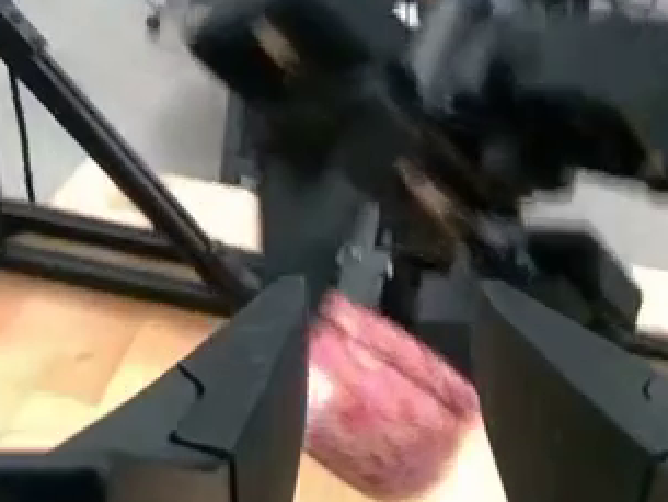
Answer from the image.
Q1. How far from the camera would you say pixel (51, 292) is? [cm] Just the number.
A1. 57.5

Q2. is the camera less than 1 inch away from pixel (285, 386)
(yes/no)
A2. no

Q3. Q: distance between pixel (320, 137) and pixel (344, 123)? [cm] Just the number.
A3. 1.1

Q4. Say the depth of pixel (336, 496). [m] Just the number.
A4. 0.469

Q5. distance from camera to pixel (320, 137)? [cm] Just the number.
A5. 20.4

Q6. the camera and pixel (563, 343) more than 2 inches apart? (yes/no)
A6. yes

